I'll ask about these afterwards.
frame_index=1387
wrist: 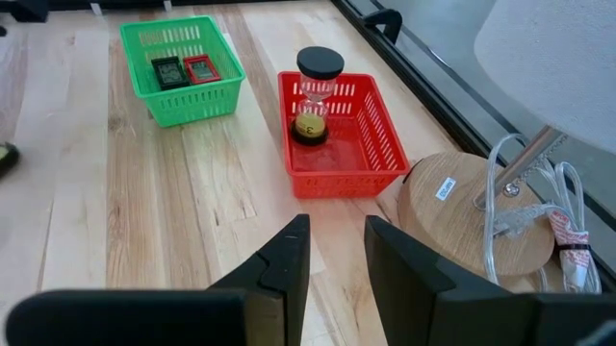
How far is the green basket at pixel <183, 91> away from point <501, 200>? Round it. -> 33 cm
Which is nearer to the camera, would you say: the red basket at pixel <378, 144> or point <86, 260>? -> Point <86, 260>
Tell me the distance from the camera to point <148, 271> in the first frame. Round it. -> 26 cm
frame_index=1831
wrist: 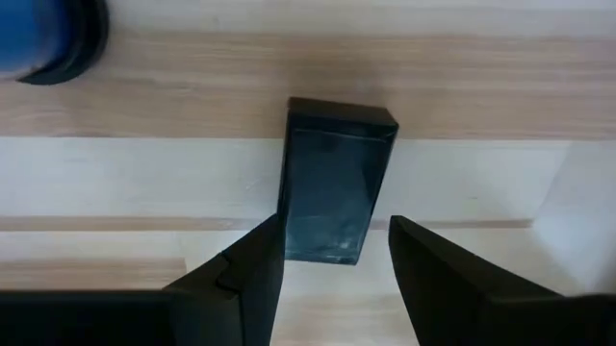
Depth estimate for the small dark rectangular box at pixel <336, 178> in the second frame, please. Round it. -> 10 cm
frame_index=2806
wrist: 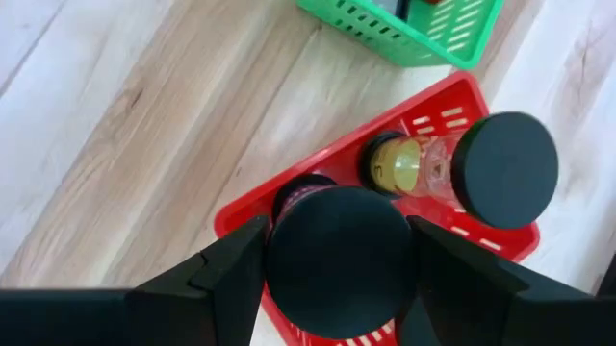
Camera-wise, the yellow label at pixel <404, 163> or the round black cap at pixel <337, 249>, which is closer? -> The round black cap
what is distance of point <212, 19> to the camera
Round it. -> 19 cm
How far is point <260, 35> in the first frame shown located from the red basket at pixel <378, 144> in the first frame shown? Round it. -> 31 cm
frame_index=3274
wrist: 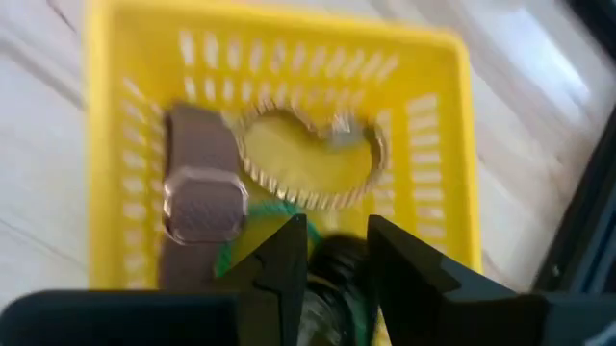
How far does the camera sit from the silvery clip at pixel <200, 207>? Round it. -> 9 cm
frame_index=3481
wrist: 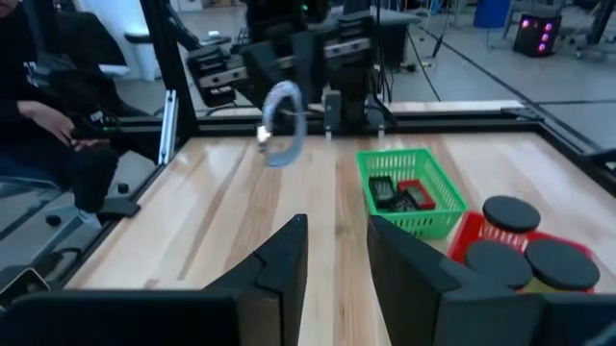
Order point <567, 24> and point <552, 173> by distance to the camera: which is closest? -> Point <552, 173>
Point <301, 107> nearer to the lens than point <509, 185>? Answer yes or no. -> Yes
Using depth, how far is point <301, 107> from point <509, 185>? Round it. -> 40 cm
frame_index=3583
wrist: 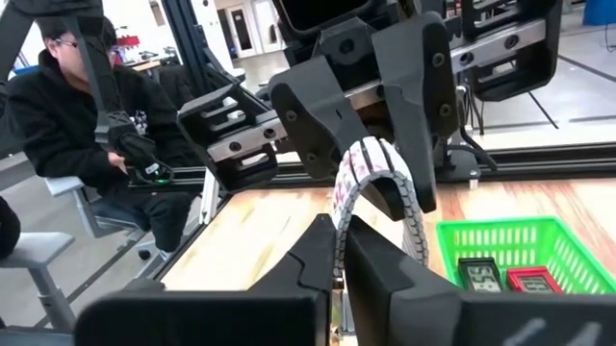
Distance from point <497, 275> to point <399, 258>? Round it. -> 29 cm
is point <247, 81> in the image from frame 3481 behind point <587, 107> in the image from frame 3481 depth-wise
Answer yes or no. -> No
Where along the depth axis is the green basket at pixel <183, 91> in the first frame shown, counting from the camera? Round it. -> 32 cm
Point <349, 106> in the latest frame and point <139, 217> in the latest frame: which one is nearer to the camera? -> Point <349, 106> in the latest frame
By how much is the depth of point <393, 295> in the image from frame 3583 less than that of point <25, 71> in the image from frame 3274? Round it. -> 6 cm
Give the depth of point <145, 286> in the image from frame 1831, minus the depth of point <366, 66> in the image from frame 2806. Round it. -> -6 cm
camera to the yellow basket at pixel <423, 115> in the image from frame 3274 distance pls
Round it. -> 12 cm
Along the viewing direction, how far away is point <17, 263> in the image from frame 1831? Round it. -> 14 cm
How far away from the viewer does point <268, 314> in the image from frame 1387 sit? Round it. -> 5 cm
